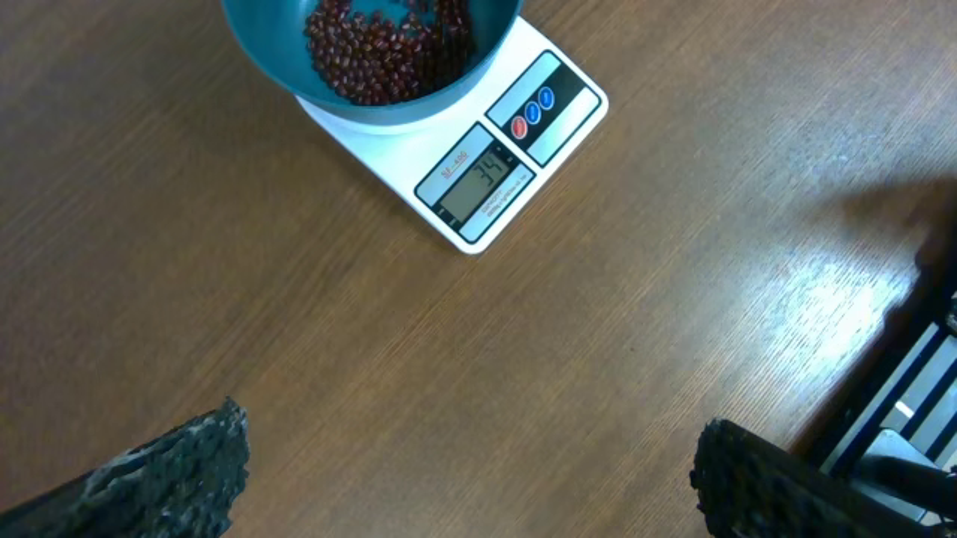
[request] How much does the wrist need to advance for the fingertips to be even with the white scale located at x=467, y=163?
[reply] 10.3 in
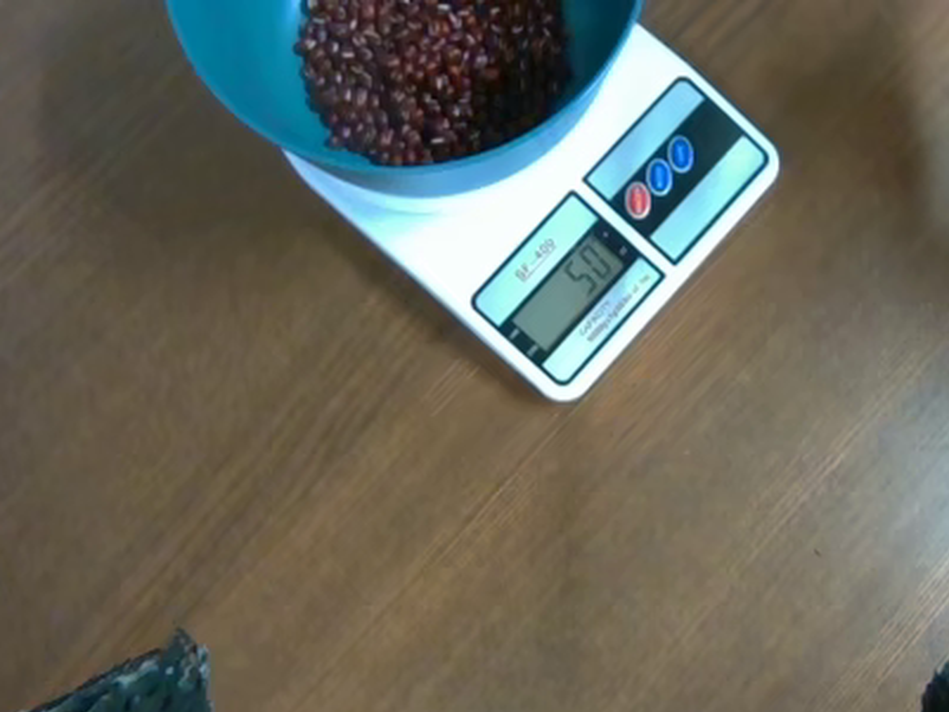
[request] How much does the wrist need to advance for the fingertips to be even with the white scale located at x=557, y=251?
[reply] 10.3 in
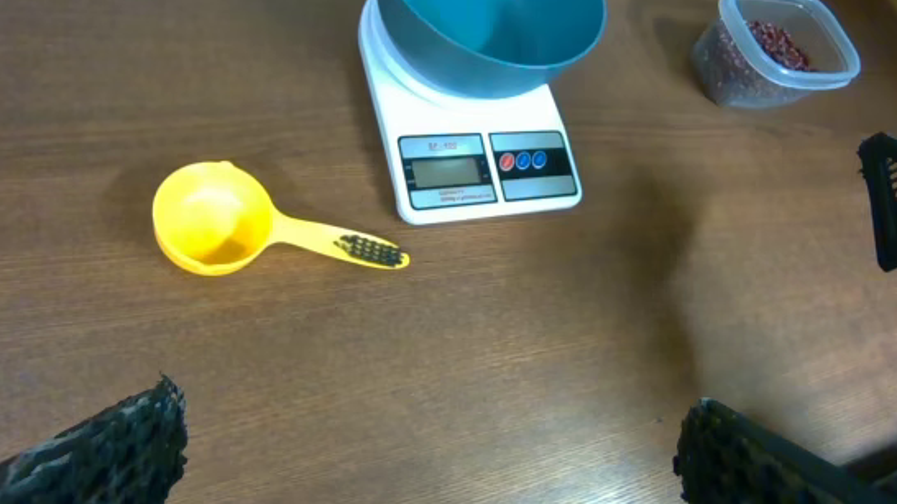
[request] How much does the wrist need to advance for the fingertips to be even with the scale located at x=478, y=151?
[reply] 12.3 in
